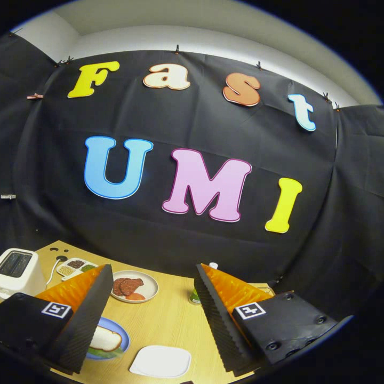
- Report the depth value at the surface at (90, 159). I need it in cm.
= 70.7
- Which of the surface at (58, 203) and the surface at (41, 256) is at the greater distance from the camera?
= surface at (58, 203)
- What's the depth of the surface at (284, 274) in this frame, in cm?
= 80.1
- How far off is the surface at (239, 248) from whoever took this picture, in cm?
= 76.0
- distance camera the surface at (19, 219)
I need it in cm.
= 66.4
